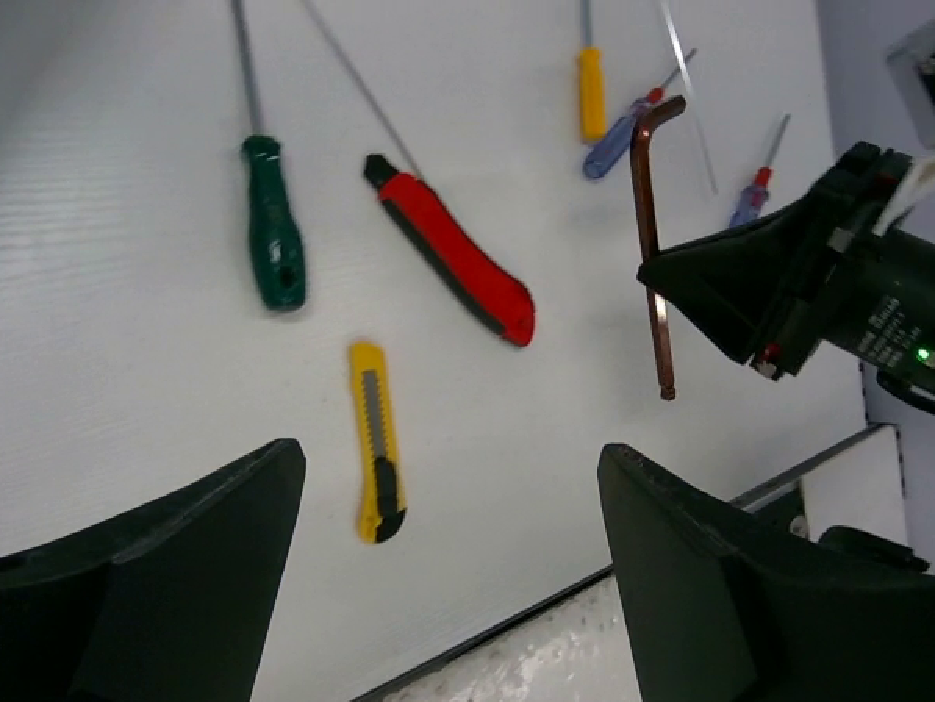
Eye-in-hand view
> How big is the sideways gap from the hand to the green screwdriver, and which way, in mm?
left 105 mm
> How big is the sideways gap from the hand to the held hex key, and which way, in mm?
right 100 mm
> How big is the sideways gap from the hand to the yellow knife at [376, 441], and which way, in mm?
left 57 mm
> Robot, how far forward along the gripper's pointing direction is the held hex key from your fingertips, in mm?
205 mm
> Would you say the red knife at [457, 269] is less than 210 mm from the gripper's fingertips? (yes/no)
no
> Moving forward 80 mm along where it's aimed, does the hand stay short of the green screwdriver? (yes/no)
yes
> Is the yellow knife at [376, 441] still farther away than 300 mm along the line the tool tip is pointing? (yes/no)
no
